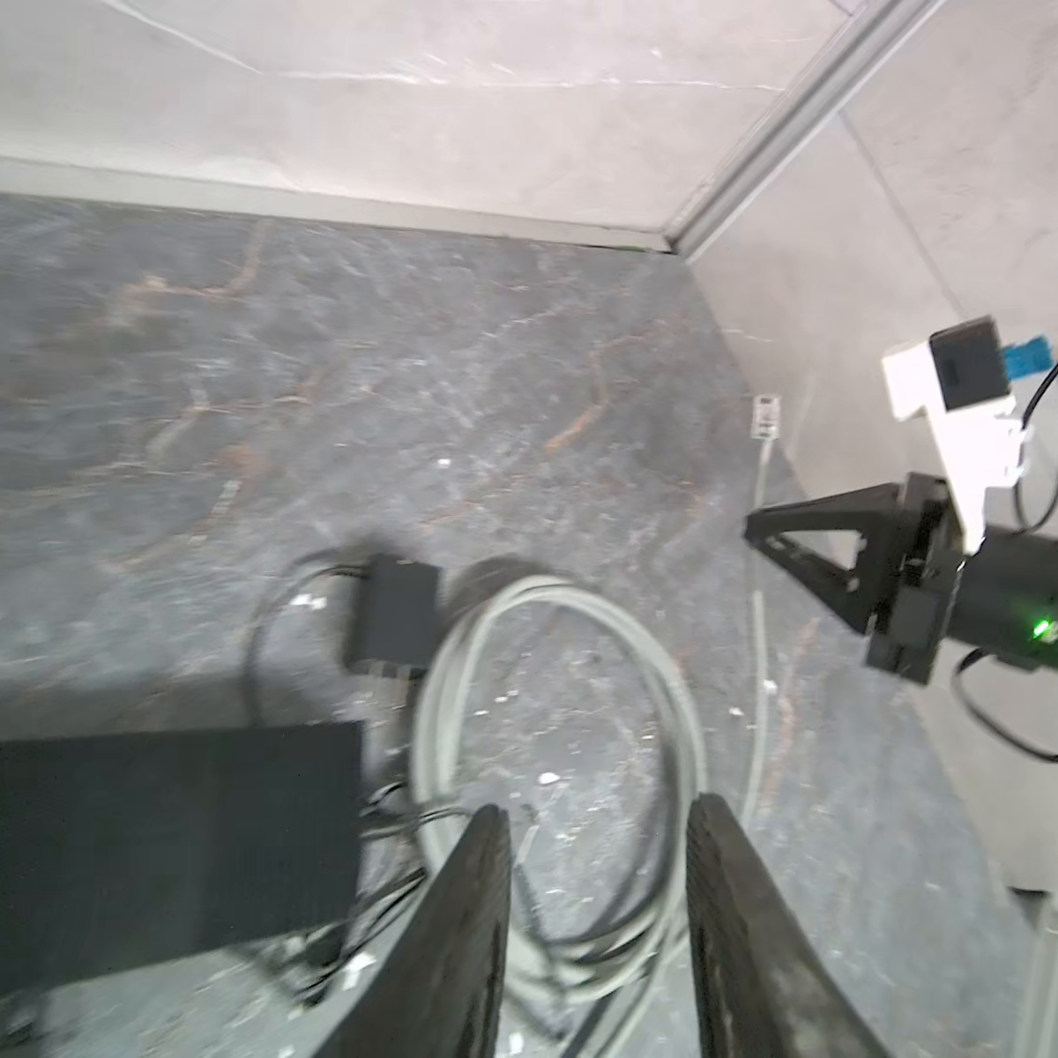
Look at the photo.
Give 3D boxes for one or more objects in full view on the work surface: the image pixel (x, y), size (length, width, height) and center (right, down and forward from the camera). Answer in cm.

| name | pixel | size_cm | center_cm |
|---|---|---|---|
| black power adapter | [395, 628] | [5.1, 4.0, 2.2] | [-6.7, 3.9, 30.2] |

